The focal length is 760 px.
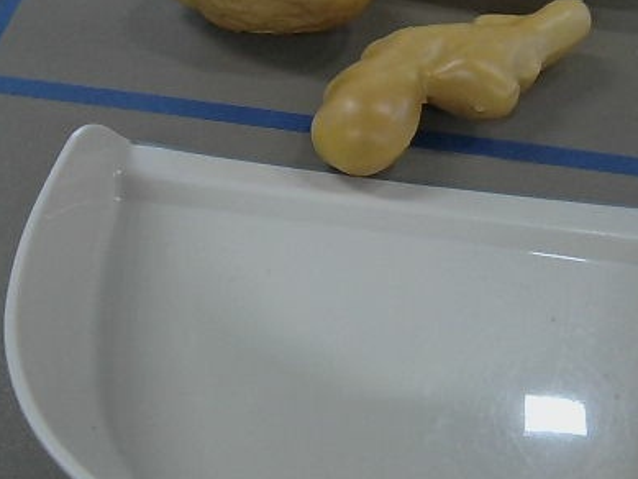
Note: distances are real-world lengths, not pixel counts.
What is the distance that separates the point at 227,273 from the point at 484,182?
0.106 metres

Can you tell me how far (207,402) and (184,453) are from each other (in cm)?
1.8

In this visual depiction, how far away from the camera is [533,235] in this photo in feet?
0.910

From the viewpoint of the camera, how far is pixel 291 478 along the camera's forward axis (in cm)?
22.4

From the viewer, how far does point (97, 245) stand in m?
0.263

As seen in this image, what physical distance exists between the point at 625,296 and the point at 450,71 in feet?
0.343

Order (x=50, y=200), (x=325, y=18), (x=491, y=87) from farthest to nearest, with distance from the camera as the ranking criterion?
(x=325, y=18), (x=491, y=87), (x=50, y=200)

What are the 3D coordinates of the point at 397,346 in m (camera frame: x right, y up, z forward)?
(0.026, -0.036, 0.251)

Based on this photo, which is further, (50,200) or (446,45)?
(446,45)

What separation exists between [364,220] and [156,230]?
2.97 inches

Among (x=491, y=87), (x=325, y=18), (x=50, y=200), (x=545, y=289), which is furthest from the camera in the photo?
(x=325, y=18)

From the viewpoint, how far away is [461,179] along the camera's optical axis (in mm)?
297

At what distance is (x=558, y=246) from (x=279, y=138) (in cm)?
11.4

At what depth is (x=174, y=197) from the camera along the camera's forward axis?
282mm

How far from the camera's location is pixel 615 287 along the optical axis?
0.268 metres

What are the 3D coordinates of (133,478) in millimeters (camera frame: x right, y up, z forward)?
(-55, -71, 221)

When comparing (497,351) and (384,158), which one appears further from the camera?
(384,158)

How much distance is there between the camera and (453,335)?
0.255m

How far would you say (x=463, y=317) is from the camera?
25.9 centimetres

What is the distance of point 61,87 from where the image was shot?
31.7 centimetres

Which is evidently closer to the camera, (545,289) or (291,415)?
(291,415)

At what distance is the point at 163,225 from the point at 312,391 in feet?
0.274

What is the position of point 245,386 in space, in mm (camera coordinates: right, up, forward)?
(-24, -47, 241)
